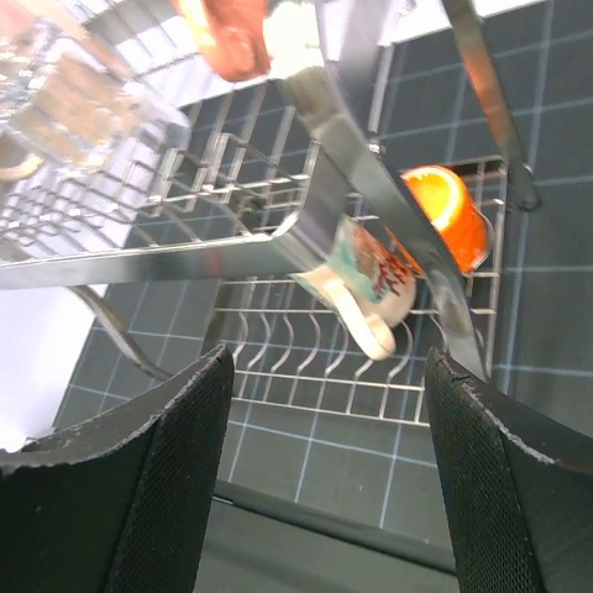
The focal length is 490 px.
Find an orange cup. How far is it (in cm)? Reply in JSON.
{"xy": [442, 197], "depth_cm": 44.9}
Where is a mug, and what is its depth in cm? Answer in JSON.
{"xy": [363, 283], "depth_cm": 45.1}
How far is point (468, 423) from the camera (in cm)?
9.8
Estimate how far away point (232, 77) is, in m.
0.266
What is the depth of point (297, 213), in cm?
18.8
